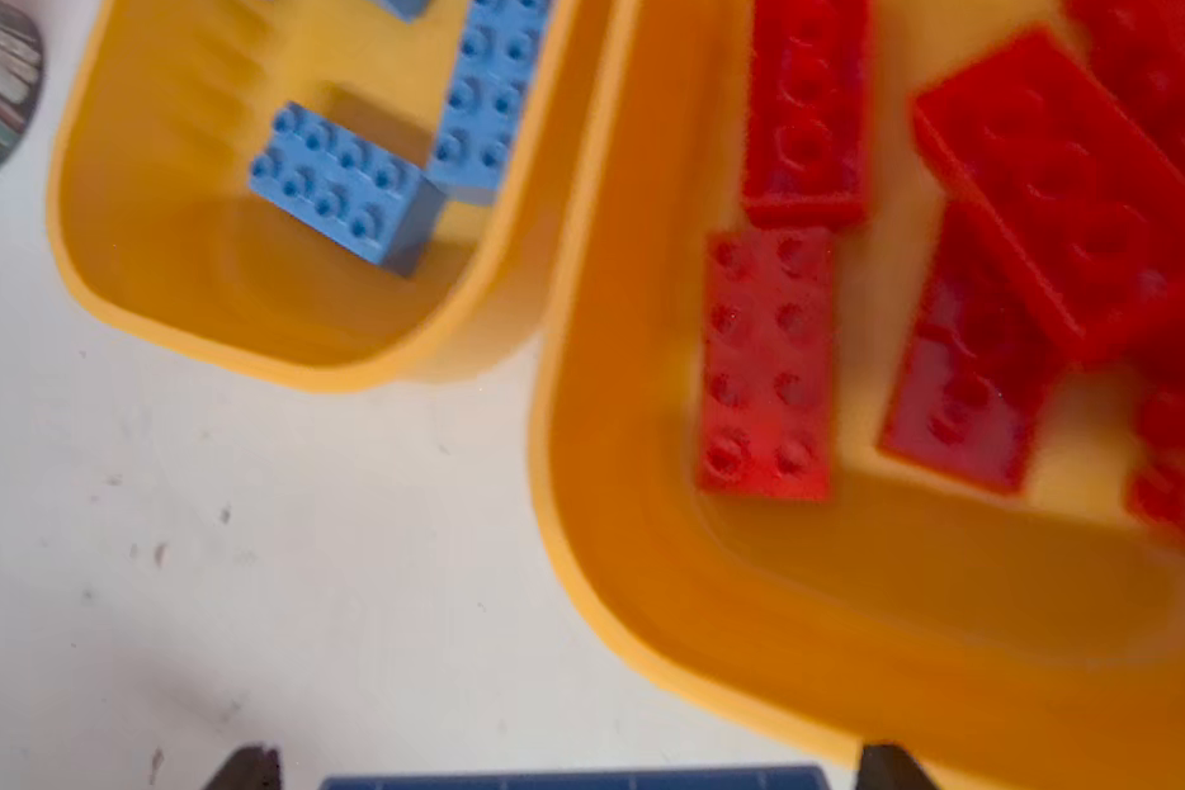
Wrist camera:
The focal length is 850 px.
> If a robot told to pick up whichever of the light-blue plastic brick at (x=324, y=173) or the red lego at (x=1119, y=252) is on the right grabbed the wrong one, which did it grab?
the light-blue plastic brick
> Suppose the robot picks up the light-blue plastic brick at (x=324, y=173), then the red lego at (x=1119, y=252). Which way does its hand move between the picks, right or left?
right
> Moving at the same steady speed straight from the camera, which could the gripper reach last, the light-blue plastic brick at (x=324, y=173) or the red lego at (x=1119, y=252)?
the light-blue plastic brick
